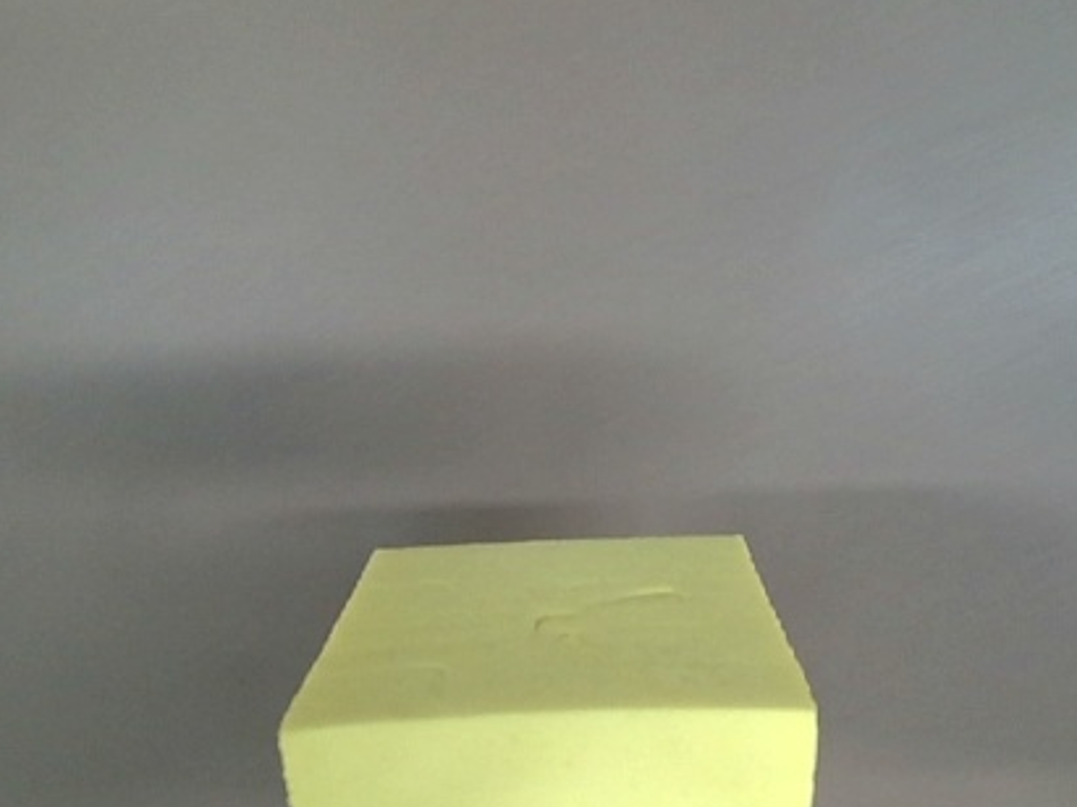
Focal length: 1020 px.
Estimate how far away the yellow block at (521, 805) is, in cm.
11.9
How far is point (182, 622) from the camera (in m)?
0.27
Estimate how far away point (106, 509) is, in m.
0.26
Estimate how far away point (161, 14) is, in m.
0.25
